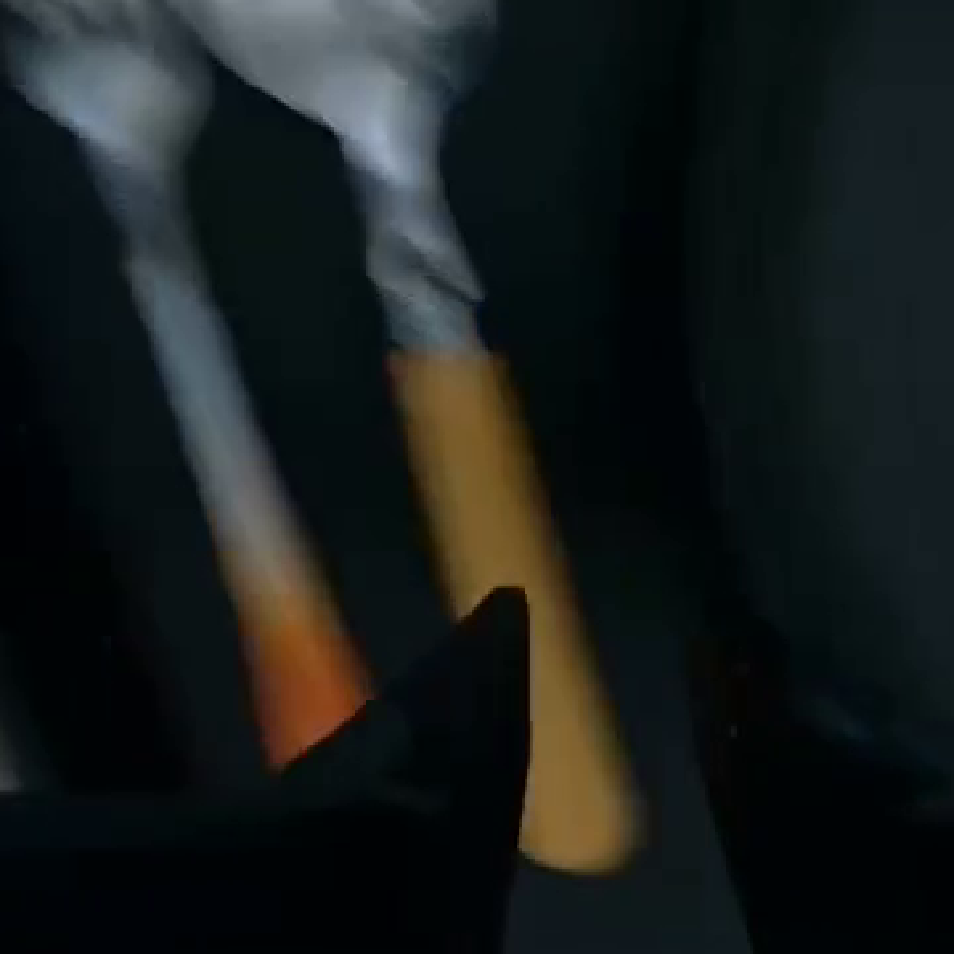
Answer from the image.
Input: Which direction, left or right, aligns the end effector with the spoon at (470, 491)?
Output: Left, judging by the image.
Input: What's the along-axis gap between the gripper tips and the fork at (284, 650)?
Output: That'd be 3.5cm.
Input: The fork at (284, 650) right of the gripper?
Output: No
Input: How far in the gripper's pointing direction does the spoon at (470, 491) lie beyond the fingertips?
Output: Still 4.0cm.
